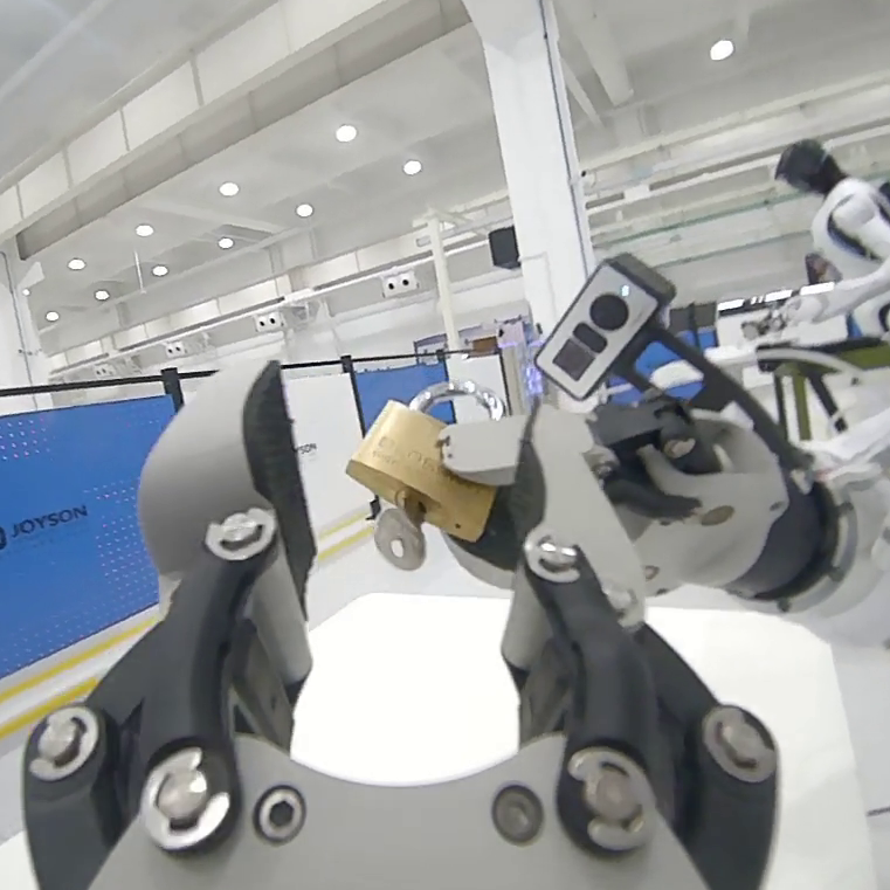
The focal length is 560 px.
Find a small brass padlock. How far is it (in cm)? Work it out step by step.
Position in the image: (418, 488)
Edge pixels: (369, 431), (489, 515)
Apparent span = √((489 − 369)² + (515 − 431)²) = 146 px
Real span ≈ 4.6 cm
Depth = focal length × real span / apparent span = 560 × 4.6 / 146 = 17.6 cm
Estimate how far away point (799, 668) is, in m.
0.50
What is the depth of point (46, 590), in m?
2.02
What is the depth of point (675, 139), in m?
7.57
